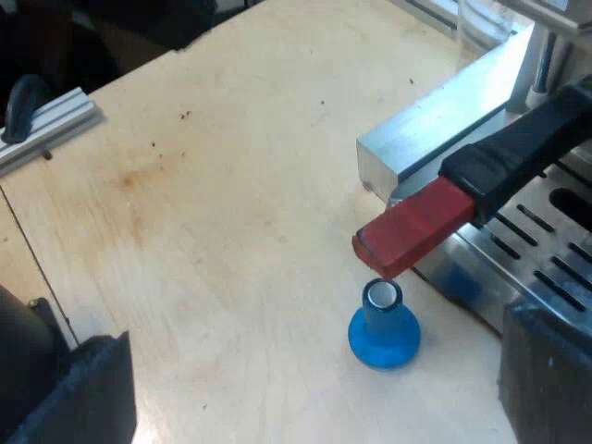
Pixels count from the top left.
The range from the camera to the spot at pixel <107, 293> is 46 centimeters.
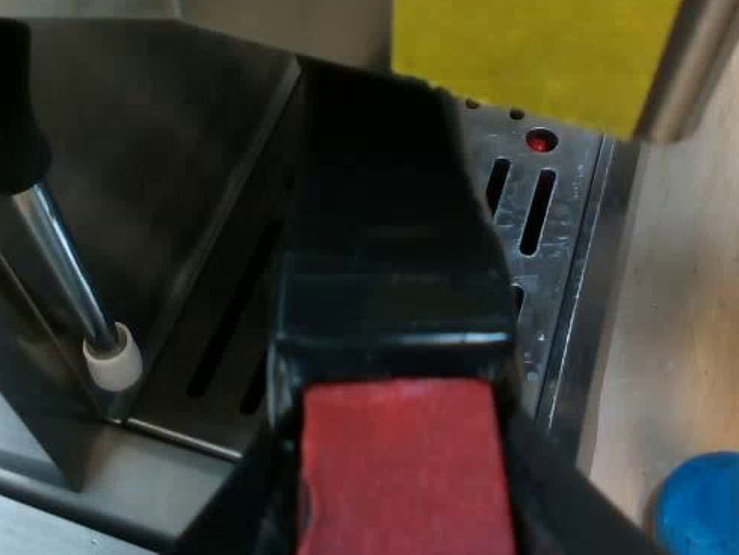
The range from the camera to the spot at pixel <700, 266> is 36 centimeters.
